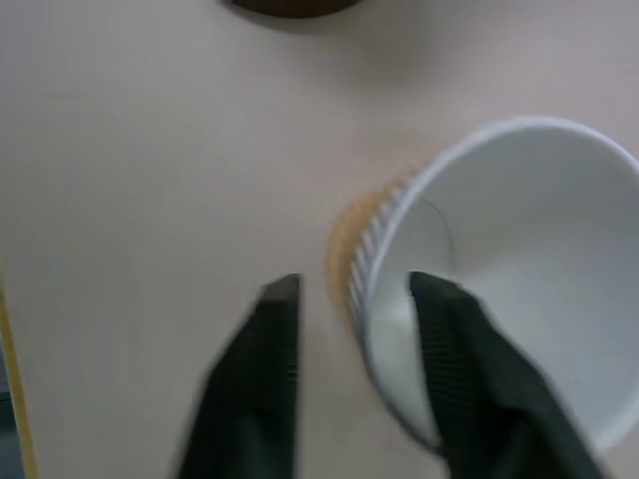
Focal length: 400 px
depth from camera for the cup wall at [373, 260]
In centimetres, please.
9.1 cm

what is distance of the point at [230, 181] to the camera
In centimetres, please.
14.6 cm

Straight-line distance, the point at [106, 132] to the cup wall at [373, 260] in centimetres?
10.7 cm

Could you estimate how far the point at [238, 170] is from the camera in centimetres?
14.6 cm

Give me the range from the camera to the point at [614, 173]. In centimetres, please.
9.2 cm

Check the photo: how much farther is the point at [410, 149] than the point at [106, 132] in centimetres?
2.2 cm

